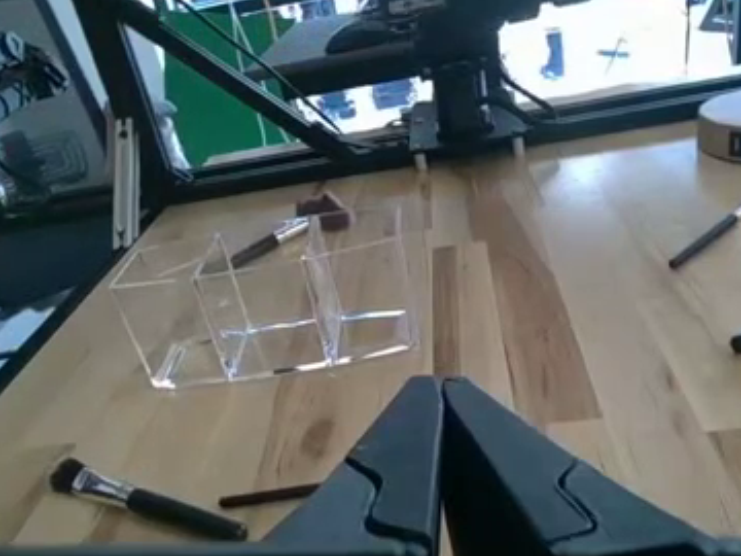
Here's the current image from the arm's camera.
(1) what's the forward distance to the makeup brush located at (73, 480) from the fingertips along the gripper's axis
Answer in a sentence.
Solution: The gripper's remaining advance to be level with the makeup brush located at (73, 480) is 8.3 inches.
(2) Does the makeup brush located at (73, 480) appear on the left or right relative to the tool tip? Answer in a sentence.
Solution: The makeup brush located at (73, 480) lies to the gripper's left.
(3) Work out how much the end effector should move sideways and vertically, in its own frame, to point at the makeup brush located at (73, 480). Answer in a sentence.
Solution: Aligning the claw with the makeup brush located at (73, 480) in the gripper's own frame takes 7.3 inches to the left and 6.8 inches down.
